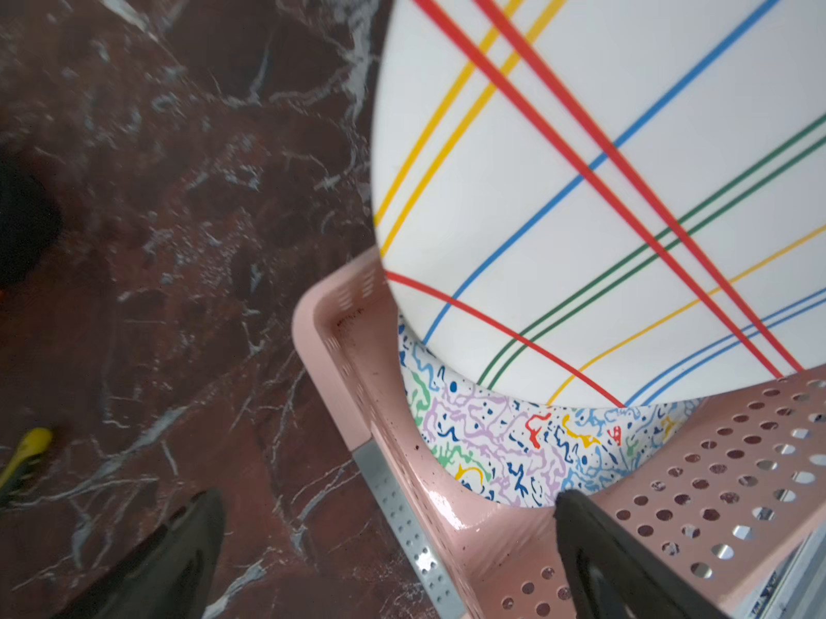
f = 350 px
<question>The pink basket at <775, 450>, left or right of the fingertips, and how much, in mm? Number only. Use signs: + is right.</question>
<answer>228</answer>
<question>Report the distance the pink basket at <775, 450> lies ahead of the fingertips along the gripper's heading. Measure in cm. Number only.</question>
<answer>8.4</answer>
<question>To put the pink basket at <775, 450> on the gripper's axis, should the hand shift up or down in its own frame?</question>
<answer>down</answer>
